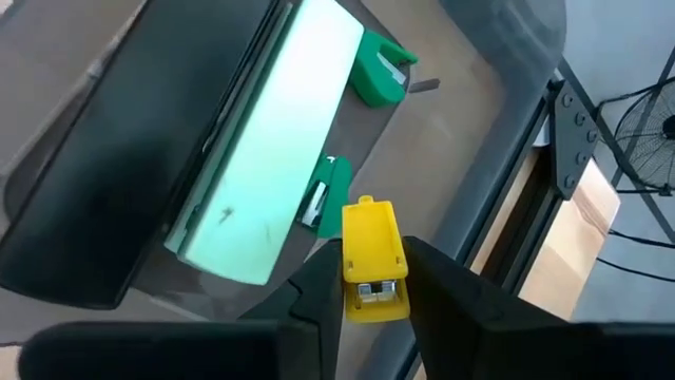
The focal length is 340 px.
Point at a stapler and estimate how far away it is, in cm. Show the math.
Location: (327, 193)
Opposite edges: (316, 234), (336, 157)
Size in the image = sqrt((336 - 316)^2 + (234 - 157)^2) = 80 px
Real size: about 3.6 cm
Distance from the camera = focal length * real size / size in the image = 340 * 3.6 / 80 = 15.3 cm
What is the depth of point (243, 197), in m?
0.105
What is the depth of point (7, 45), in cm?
11.9
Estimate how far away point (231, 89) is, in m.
0.106
